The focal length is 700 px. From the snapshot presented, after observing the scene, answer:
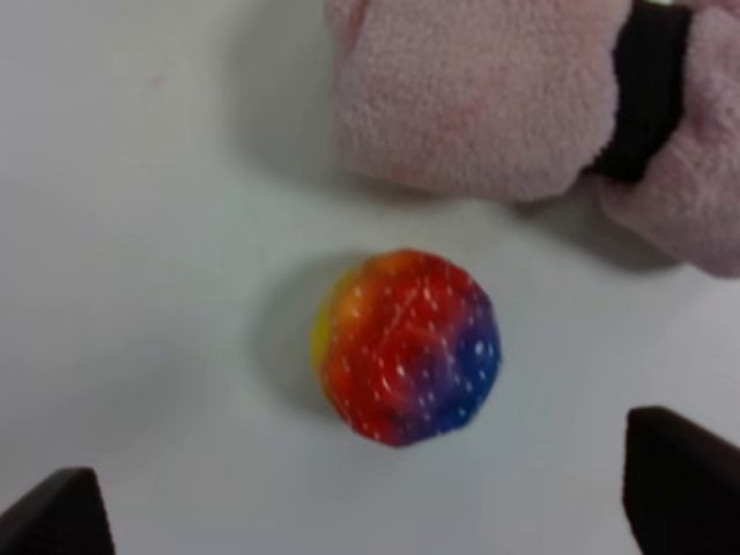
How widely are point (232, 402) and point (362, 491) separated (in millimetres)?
67

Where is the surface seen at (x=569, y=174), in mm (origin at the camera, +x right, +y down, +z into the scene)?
(63, -31, 220)

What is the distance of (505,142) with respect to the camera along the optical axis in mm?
211

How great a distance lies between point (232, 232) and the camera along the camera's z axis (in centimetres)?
29.3

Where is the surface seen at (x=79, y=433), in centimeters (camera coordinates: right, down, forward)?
(-12.2, 6.7, 29.9)

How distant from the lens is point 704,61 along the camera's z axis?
0.212 metres

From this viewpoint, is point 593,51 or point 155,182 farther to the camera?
point 155,182

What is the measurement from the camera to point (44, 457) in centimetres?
29.9

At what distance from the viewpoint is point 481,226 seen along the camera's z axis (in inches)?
11.48

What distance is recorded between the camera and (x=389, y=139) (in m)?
0.221

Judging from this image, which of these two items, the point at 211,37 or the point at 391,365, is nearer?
the point at 391,365

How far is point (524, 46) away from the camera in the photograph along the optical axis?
0.204 meters

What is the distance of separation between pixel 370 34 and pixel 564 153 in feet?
0.225

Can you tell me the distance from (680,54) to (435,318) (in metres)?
0.111

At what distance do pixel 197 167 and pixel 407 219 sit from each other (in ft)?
0.294

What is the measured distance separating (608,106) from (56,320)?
0.230 meters

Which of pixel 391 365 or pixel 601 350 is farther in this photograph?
pixel 601 350

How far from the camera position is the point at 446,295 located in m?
0.239

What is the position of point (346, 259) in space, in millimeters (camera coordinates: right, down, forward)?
(-9, -6, 293)

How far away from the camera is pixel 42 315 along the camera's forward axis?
0.971 feet

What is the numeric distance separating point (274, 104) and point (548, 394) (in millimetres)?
166
